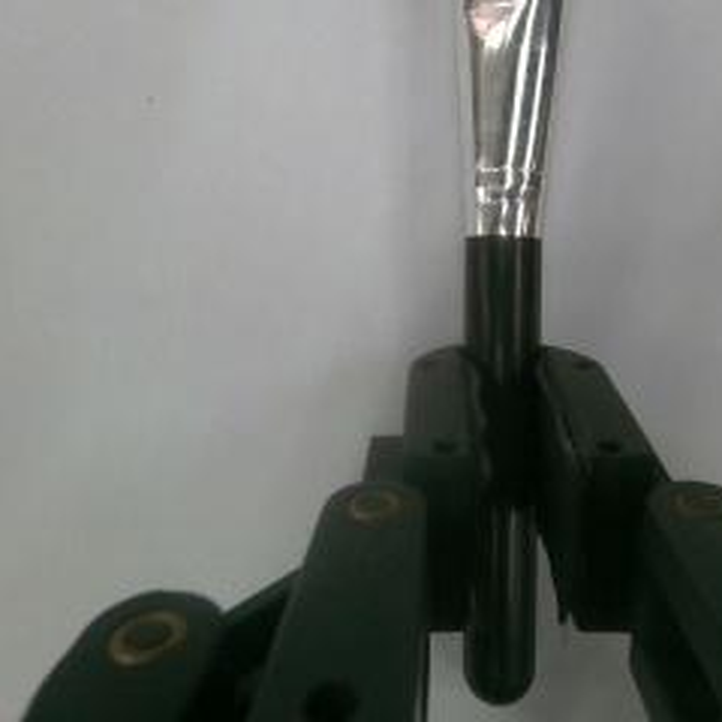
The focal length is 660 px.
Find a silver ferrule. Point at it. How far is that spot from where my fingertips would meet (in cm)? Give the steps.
Where the fingertips would meet: at (495, 405), depth ~ 11.4 cm
Silver ferrule: at (512, 85), depth ~ 8.3 cm
Ahead = object depth - fingertip depth = 8.3 - 11.4 = -3.1 cm
Right of the fingertips ~ 0.0 cm
Down from the fingertips ~ -4.3 cm
Total distance = sqrt(ahead**2 + right**2 + down**2) = sqrt((-3.1)**2 + 0.0**2 + (-4.3)**2) = 5.3 cm
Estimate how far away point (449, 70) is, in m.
0.11
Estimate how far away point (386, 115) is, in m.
0.11
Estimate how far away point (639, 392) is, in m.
0.12
